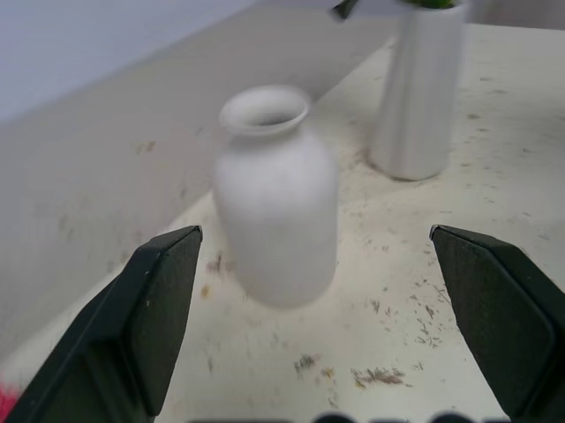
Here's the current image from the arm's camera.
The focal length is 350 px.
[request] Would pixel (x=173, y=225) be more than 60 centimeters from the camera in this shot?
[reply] no
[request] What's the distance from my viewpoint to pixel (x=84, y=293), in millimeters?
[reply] Pixel (x=84, y=293) sits about 263 millimeters away.
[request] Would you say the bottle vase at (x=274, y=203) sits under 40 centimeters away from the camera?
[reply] yes
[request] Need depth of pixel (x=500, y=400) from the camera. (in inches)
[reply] I'd say 2.9 inches.
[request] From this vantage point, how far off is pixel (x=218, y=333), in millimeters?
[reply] Maybe 229 millimeters.
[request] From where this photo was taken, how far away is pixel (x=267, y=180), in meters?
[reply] Roughly 0.172 meters.
